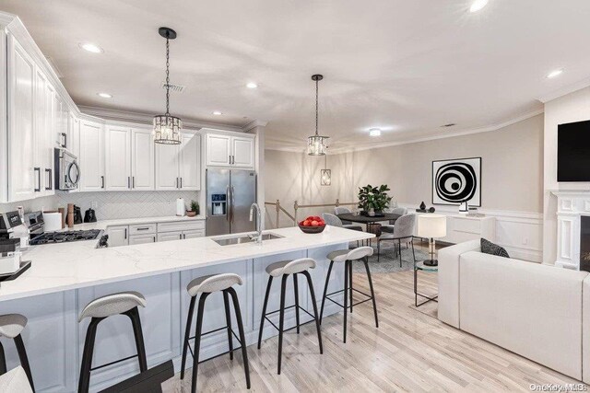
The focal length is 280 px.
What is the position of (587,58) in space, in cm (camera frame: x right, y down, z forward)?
(299, -141, 287)

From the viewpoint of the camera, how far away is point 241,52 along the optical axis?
8.68 feet

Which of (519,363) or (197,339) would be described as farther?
(519,363)

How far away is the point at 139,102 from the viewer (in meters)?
4.12

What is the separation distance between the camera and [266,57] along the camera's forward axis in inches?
108

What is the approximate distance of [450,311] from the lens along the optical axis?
2799mm

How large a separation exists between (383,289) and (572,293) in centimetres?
205

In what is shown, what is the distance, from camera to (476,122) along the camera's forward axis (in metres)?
5.45

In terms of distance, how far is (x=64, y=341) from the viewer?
5.83 feet

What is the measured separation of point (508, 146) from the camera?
5344mm

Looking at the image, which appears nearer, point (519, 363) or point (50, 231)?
point (519, 363)

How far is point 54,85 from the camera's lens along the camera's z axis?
8.88 feet

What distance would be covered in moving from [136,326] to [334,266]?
199 cm

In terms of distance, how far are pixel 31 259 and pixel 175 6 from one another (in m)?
2.11

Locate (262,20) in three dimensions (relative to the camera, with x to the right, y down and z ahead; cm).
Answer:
(-25, -136, 217)

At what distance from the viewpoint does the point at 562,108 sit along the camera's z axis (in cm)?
398

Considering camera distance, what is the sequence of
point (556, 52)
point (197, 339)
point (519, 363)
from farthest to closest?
point (556, 52) > point (519, 363) > point (197, 339)

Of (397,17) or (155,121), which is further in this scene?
(155,121)

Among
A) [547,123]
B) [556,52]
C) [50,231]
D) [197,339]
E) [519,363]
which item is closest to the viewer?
[197,339]

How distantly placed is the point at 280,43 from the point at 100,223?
3563 millimetres

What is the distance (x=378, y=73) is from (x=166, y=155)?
352cm

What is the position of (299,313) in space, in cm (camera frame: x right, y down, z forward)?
(4, 115, 278)

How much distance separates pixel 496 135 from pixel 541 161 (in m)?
1.00
